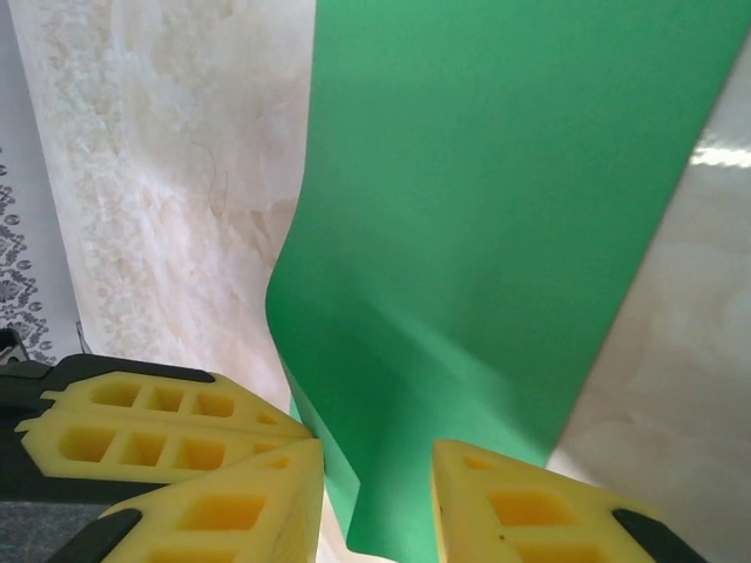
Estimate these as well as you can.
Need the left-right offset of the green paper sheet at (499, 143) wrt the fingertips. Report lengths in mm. Right by 23 millimeters
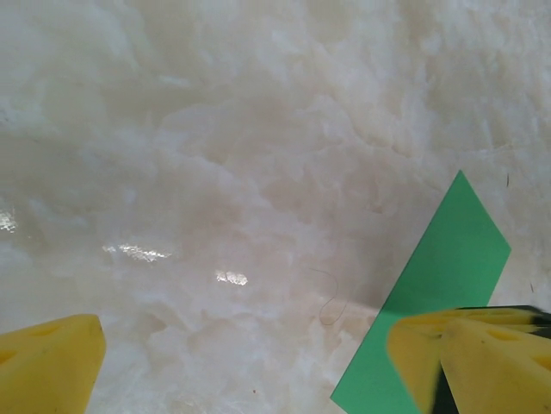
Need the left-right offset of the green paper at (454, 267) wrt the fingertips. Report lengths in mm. Right by 135 millimeters
